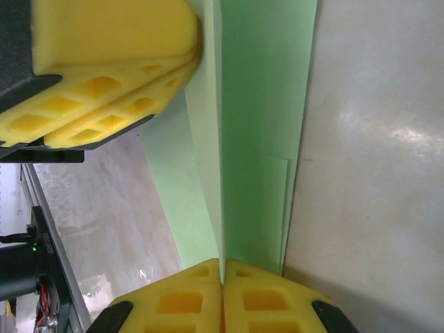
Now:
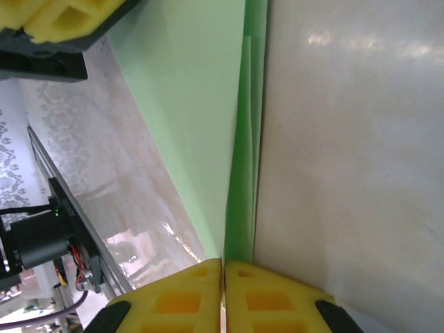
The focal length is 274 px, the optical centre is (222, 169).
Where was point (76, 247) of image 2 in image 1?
[46, 287]
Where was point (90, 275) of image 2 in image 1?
[55, 323]
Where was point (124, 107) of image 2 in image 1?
[147, 192]
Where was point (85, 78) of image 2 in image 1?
moved
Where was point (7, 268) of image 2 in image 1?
out of view
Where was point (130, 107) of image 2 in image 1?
[155, 195]
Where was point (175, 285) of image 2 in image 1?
on the gripper
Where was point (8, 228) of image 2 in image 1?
out of view
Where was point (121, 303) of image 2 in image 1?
on the gripper
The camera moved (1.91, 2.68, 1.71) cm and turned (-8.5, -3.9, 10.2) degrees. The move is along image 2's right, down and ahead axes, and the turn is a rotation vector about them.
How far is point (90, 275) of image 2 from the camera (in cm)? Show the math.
Match in image 1: (55, 323)
Lens distortion: small
Corrected for the turn = (55, 323) rotated by (8.5, 3.9, -10.2) degrees = (113, 291)
Shift in x = 113 - 90 = 23 px
Pixels from centre = 113 - 222 = -109 px
Depth = (focal length * move right - pixels from centre * move ahead) / shift = (274 * 1.91 - (-109) * 1.71) / 23 = (523.34 - (-186.39)) / 23 = 709.73 / 23 = 30.9 cm
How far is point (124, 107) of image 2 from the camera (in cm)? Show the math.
Match in image 1: (147, 192)
Lens distortion: small
Corrected for the turn = (147, 192) rotated by (8.5, 3.9, -10.2) degrees = (168, 162)
Shift in y = 162 - 107 = 55 px
Pixels from centre = 162 - 169 = -7 px
Depth = (focal length * move down - pixels from centre * move ahead) / shift = (274 * 2.68 - (-7) * 1.71) / 55 = (734.32 - (-11.97)) / 55 = 746.29 / 55 = 13.6 cm
